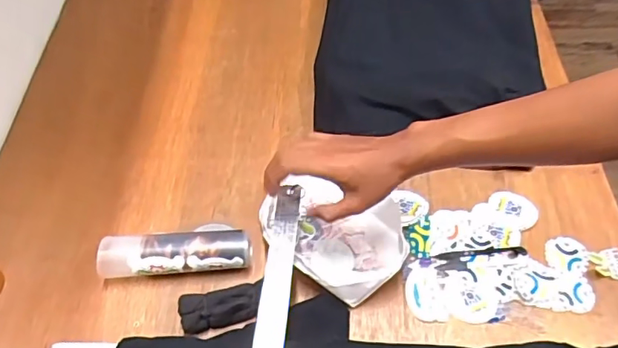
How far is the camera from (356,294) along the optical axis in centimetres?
61.1

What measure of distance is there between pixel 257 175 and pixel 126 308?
24.8 cm

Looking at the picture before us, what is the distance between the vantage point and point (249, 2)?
0.953m

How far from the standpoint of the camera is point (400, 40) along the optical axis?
0.816m

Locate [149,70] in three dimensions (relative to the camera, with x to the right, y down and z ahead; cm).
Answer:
(-27.4, -17.8, 88.2)

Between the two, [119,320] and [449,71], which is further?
[449,71]

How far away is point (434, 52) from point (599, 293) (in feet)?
1.342

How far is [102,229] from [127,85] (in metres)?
0.266

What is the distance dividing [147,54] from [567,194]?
2.369 ft

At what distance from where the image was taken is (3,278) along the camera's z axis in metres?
0.672

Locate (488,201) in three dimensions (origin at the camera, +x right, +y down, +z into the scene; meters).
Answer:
(0.248, 0.039, 0.711)

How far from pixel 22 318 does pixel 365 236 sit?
449 millimetres

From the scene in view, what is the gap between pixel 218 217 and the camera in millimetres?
713

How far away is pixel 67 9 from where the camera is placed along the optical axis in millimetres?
998

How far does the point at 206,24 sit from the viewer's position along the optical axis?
0.917 meters

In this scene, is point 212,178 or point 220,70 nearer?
point 212,178

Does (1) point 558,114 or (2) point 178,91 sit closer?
(1) point 558,114

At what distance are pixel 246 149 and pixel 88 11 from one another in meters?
0.484

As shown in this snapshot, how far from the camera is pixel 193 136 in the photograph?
795 mm

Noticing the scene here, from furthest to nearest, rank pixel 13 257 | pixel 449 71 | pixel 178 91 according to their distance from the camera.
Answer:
1. pixel 178 91
2. pixel 449 71
3. pixel 13 257

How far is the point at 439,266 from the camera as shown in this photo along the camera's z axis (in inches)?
25.92

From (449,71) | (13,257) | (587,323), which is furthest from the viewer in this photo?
(449,71)

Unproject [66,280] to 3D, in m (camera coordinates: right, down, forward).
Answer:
(-0.317, 0.140, 0.672)
